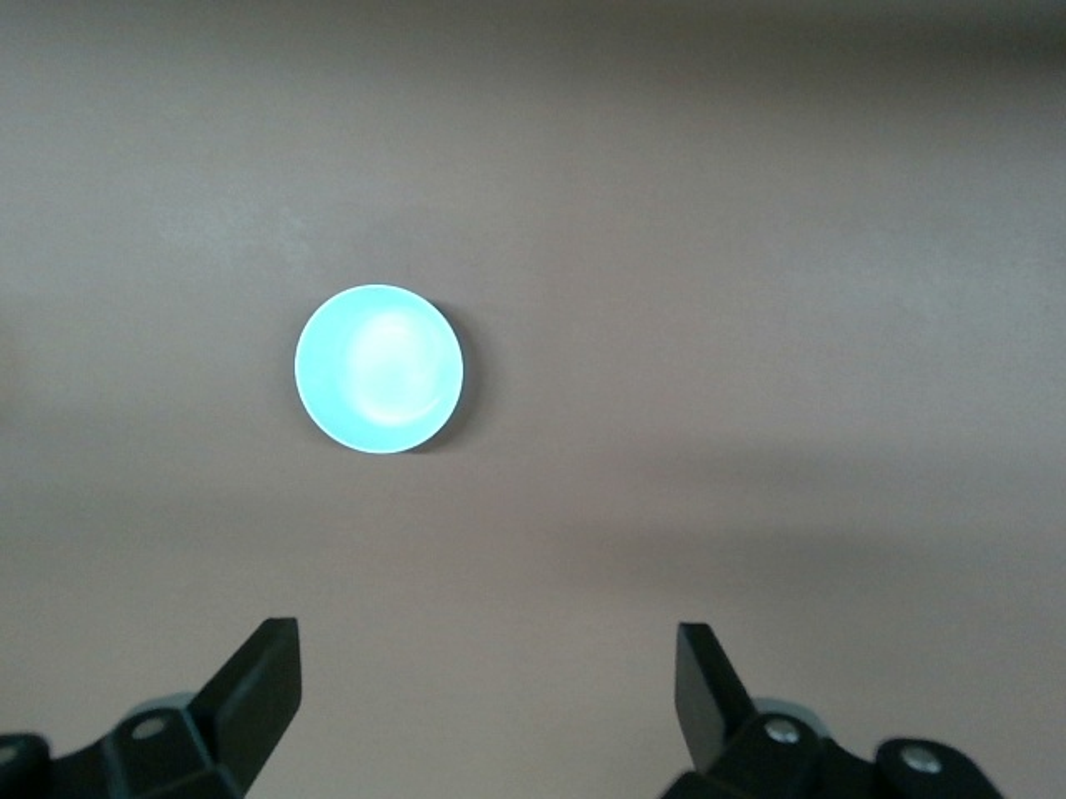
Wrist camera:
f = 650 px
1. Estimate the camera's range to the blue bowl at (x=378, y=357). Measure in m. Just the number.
0.495
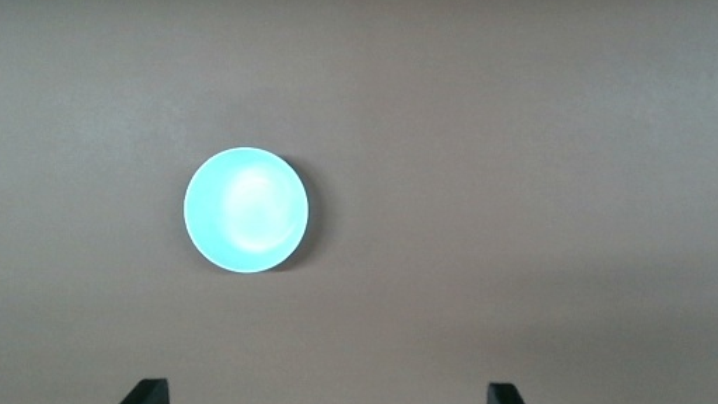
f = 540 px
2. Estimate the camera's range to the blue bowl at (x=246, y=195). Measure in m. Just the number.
0.559
